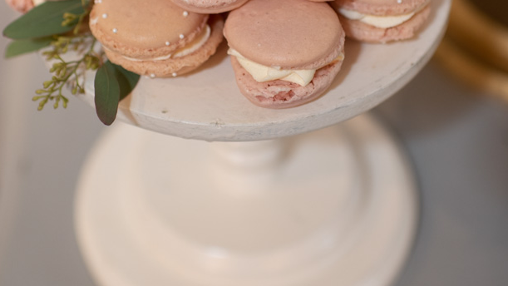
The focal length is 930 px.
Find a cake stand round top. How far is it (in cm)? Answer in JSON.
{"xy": [251, 122], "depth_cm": 32.8}
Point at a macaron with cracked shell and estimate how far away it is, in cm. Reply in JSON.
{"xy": [150, 27], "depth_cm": 34.0}
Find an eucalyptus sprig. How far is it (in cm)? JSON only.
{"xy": [70, 55], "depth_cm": 35.9}
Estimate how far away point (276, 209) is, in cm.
44.6
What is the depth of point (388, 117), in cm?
50.7
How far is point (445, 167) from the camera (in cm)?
47.8
